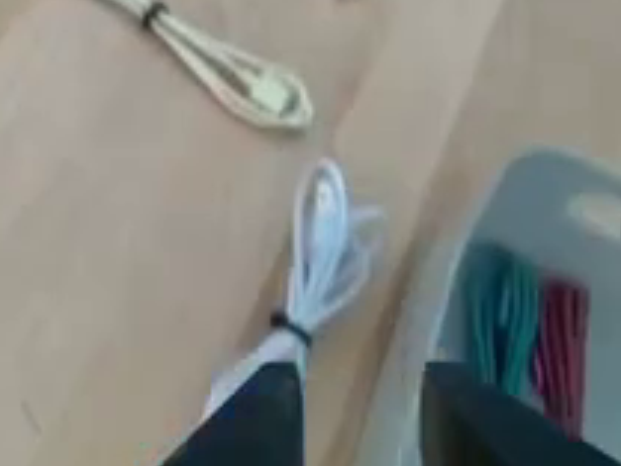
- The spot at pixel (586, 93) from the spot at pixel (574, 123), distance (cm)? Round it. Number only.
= 2
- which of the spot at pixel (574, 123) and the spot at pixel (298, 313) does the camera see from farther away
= spot at pixel (574, 123)
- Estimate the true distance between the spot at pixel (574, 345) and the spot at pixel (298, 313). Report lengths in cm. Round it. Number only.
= 12
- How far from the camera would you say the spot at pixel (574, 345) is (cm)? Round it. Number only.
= 40
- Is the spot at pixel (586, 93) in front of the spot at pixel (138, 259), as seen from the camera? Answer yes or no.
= no
